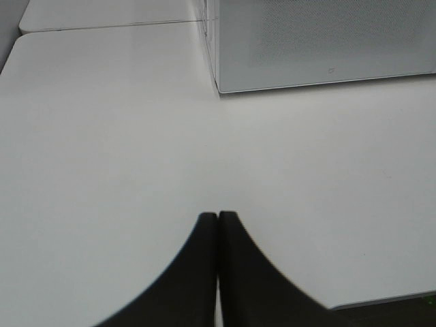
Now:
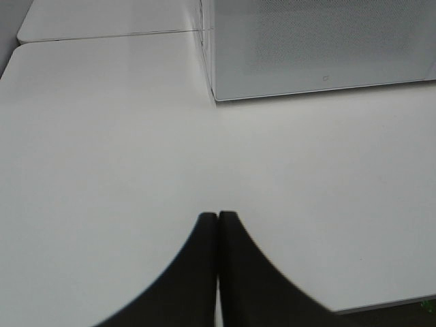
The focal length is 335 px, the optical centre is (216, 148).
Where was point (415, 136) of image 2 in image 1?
[421, 130]
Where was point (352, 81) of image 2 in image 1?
[358, 73]
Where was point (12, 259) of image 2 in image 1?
[16, 250]
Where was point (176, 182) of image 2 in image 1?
[179, 174]
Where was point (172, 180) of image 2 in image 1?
[176, 172]
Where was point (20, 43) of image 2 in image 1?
[22, 33]
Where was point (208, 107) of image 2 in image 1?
[212, 100]
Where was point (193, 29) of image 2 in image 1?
[197, 19]
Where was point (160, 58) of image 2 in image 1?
[163, 49]
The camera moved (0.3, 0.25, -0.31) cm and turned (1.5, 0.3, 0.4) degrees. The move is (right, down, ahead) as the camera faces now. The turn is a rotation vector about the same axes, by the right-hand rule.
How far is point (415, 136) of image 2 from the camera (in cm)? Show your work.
In image 1: (421, 130)
Lens distortion: small
Corrected for the turn = (421, 130) rotated by (-1.5, -0.3, -0.4) degrees = (418, 137)
Parallax in x = 418 − 415 = 3 px, too small to triangulate
Estimated depth ≈ 49.6 cm
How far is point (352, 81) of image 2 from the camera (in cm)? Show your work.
In image 1: (358, 73)
Lens distortion: small
Corrected for the turn = (358, 73) rotated by (-1.5, -0.3, -0.4) degrees = (355, 81)
Parallax in x = 355 − 352 = 3 px, too small to triangulate
Estimated depth ≈ 54.3 cm
